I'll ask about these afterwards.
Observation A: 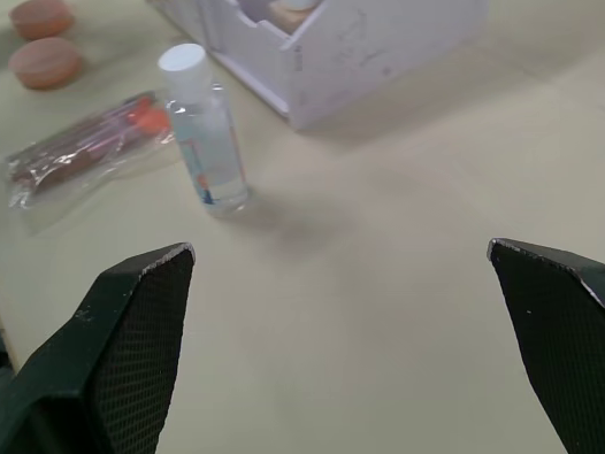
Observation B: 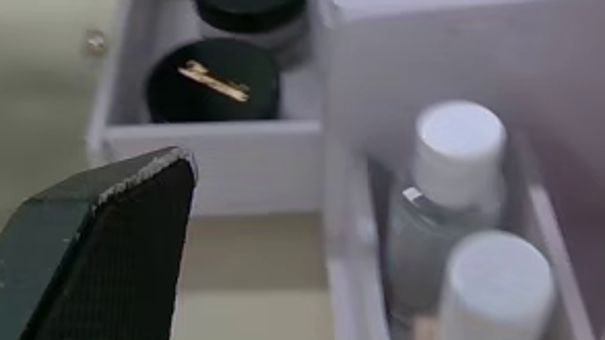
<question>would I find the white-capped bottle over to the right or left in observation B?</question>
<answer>Right.</answer>
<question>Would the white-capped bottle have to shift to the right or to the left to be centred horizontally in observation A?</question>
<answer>Right.</answer>
